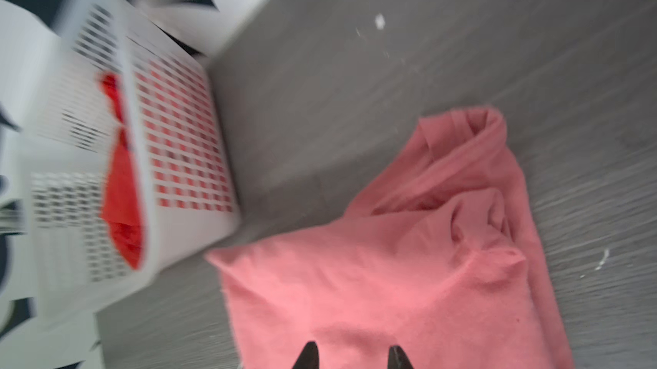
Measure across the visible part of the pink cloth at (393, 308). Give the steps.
Real size ~ 22.7 cm
Edges: (238, 350), (547, 267)
Size in the image = sqrt((547 - 238)**2 + (350 - 267)**2) = 320 px
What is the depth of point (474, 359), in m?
0.151
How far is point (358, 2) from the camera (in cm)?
21.3
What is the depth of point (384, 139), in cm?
20.3
